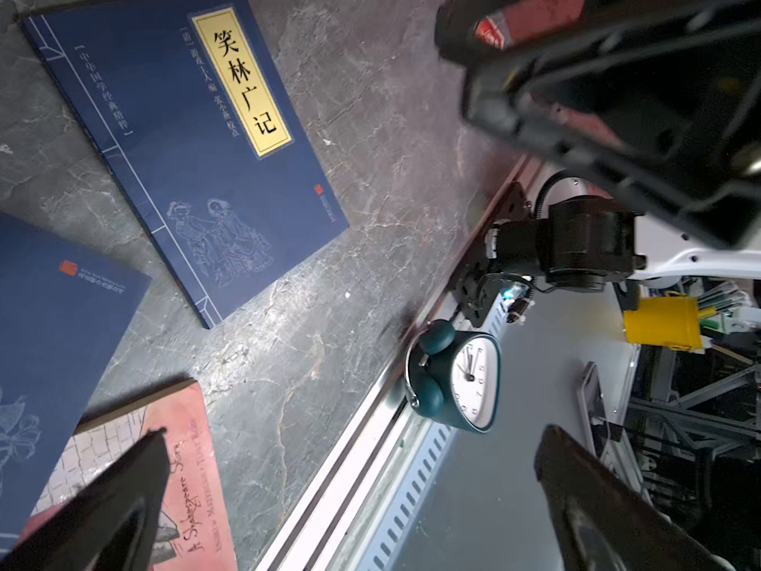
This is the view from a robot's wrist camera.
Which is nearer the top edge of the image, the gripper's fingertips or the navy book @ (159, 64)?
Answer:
The navy book @ (159, 64) is closer to the top edge than the gripper's fingertips.
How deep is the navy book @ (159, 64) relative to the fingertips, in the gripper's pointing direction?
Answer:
7.6 in along the approach axis.
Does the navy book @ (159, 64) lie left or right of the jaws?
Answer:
Left for the navy book @ (159, 64).
